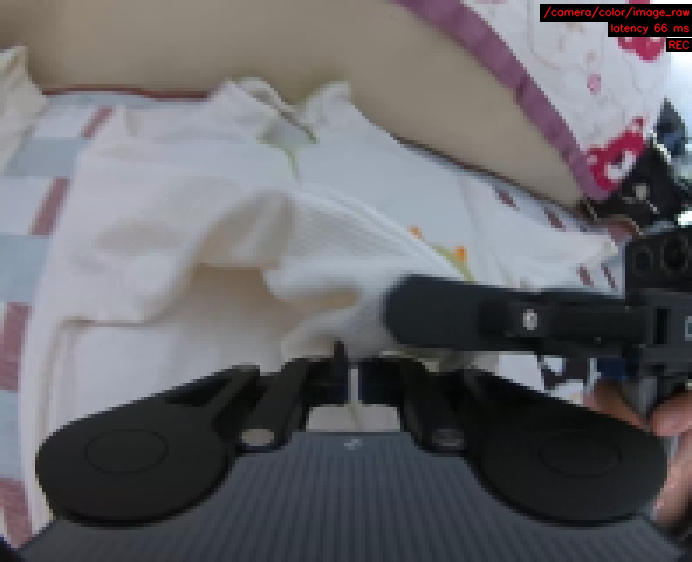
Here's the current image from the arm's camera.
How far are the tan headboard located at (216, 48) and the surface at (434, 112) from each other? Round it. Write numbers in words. Thirty-two centimetres.
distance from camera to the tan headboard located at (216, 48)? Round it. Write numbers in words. Twenty-nine centimetres.
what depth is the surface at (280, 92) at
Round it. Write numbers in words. Thirty-seven centimetres.
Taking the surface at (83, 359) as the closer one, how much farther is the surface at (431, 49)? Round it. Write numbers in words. Eighteen centimetres.
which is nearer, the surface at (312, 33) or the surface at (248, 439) The surface at (248, 439).
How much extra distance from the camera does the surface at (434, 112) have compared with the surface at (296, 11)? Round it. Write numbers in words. Fifteen centimetres.
